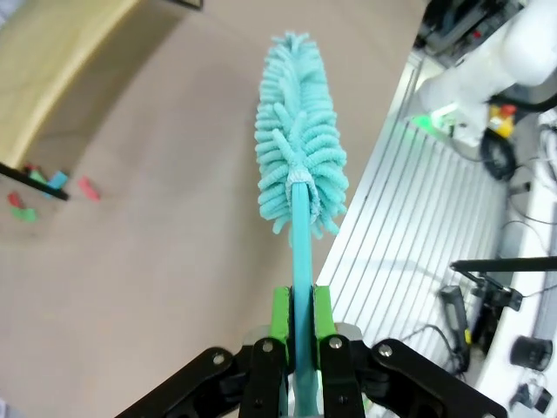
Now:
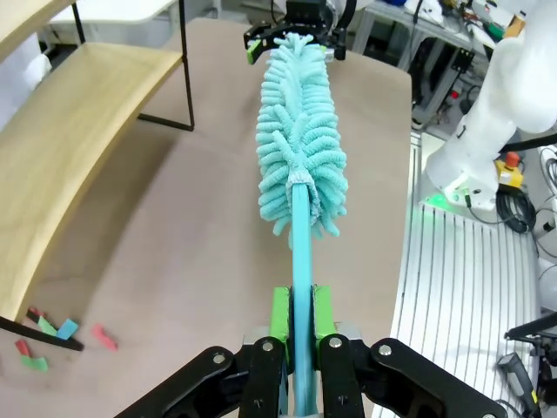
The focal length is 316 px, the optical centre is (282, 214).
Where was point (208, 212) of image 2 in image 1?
[199, 85]
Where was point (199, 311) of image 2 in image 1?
[176, 171]
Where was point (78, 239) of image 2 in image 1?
[77, 101]
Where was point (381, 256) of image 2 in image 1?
[349, 154]
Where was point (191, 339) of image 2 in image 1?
[165, 195]
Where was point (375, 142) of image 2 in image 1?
[371, 51]
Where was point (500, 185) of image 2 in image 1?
[488, 128]
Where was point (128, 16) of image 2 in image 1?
out of view
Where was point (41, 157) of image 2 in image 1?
[54, 27]
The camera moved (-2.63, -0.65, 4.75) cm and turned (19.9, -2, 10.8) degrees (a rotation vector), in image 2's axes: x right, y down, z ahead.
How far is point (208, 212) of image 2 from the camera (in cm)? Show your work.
In image 1: (199, 85)
Lens distortion: too large to triangulate
Depth by eye ≈ 46.2 cm
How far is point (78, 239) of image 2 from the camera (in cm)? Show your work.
In image 1: (77, 101)
Lens distortion: too large to triangulate
Depth by eye ≈ 41.2 cm
